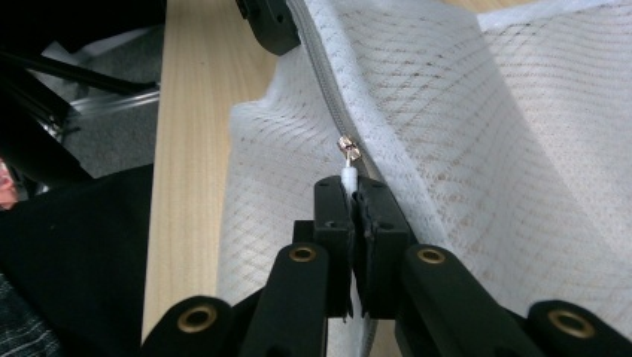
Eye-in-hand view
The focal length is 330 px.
camera depth of point <187, 274>: 15.3 cm
point <99, 182> camera depth: 23.6 cm
depth reading for point <450, 36>: 15.0 cm
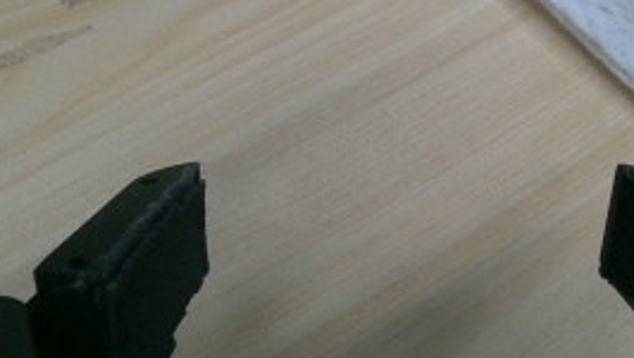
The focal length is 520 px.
camera depth of point <165, 297>: 8.1 cm
point <270, 251> camera depth: 13.2 cm
depth reading for point <561, 3>: 15.9 cm
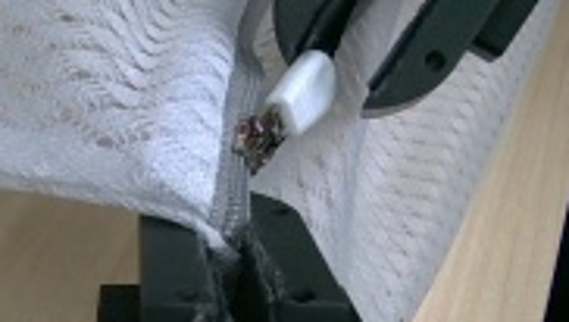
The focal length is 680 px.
camera depth of point <14, 35>: 11.2 cm
point <523, 95> camera depth: 23.9 cm
depth reading for point <289, 192>: 17.0 cm
